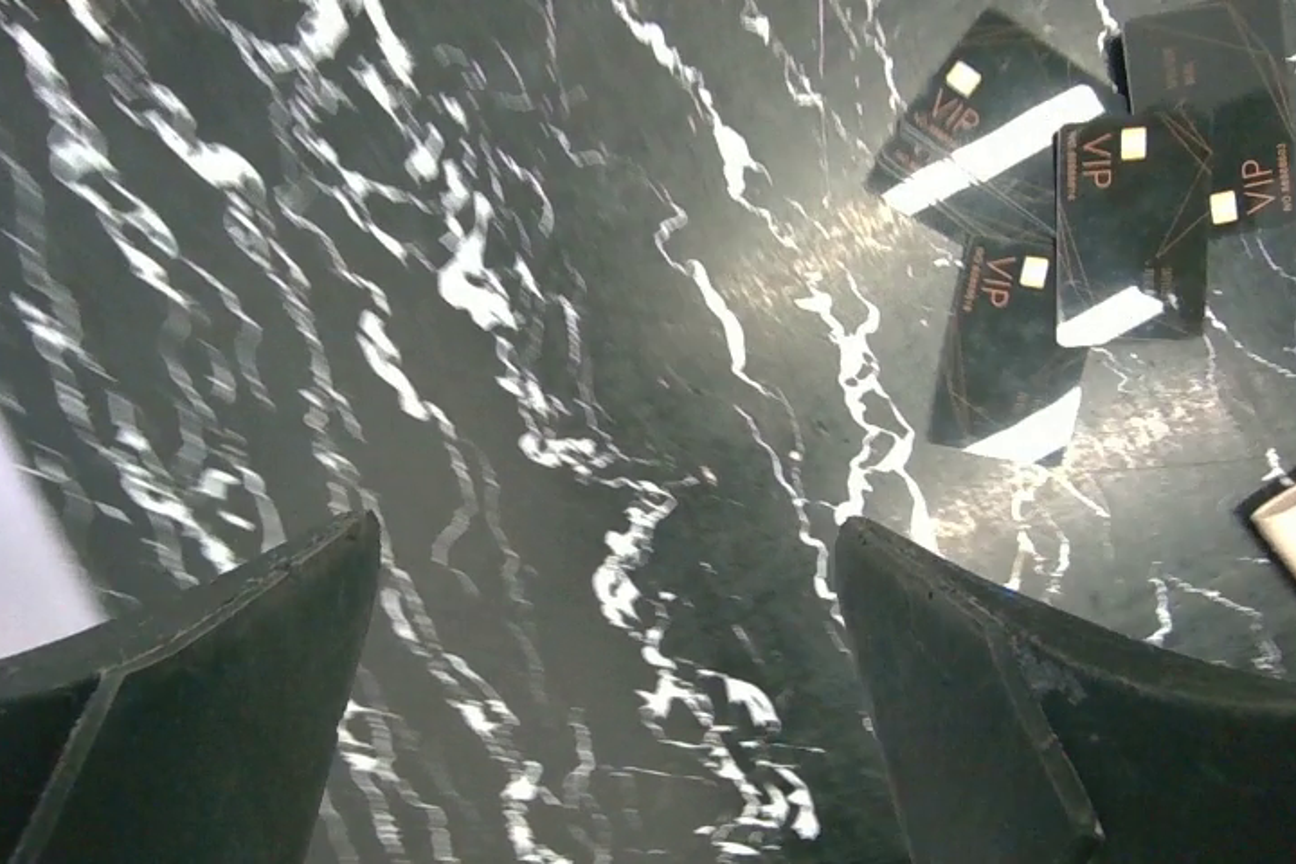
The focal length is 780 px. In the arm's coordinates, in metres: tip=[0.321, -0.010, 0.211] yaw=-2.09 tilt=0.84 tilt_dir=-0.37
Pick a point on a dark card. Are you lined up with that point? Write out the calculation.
Dark card: pixel (1134, 179)
Going straight down, the gripper lands at: (684, 460)
Gap right in the image ≈ 0.175 m
Gap up in the image ≈ 0.113 m
Image right, in the arm's axes = (cos(yaw), sin(yaw)) = (cos(-2.09), sin(-2.09)) = (-0.496, -0.868)
Image up, in the arm's axes = (-sin(yaw), cos(yaw)) = (0.868, -0.496)
Move = gap right × image right + gap up × image up = 0.175 × (-0.496, -0.868) + 0.113 × (0.868, -0.496) = (0.011, -0.208) m
New position = tip + move = (0.321, -0.010) + (0.011, -0.208) = (0.332, -0.218) m
Distance to move = √(0.011² + (-0.208)²) = 0.208 m
Lined up (within 0.02 m)? 0.208 ≥ 0.02, so no
